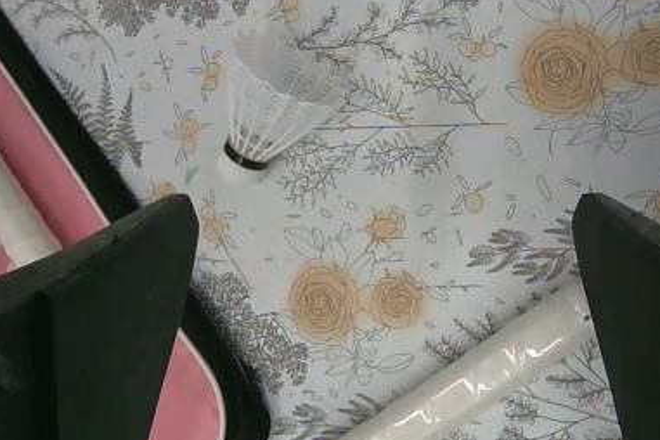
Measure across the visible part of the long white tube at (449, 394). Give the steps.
Physical size ≈ 2.4 cm
Edges: (436, 375), (467, 421)
Size in pixels = √((467 − 436)² + (421 − 375)²) = 55 px
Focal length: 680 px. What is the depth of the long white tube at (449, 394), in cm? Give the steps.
Depth = focal length × physical size / size in pixels = 680 × 2.4 / 55 = 29.7 cm
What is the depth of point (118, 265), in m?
0.110
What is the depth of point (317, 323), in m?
0.359
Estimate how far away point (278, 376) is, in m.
0.365
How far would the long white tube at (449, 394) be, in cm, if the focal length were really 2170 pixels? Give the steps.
Depth = focal length × physical size / size in pixels = 2170 × 2.4 / 55 = 94.7 cm
